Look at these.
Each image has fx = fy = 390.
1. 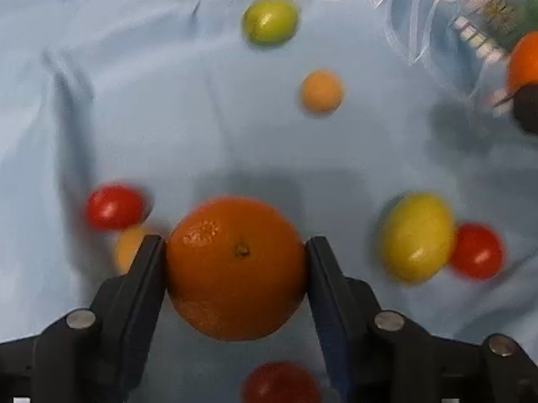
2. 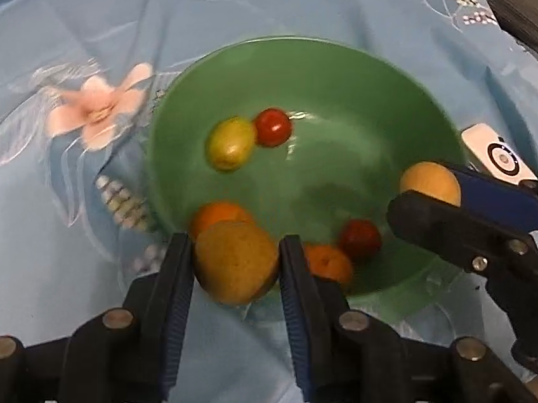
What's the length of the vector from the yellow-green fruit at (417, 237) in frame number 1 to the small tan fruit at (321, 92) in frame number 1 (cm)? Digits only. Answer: 10
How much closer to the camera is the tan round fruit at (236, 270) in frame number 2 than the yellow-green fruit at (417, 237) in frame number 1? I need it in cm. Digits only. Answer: 5
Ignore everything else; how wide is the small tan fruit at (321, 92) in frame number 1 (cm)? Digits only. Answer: 3
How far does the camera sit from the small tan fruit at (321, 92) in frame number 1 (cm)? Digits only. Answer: 22
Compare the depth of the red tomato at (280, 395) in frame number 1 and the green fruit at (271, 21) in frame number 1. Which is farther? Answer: green fruit
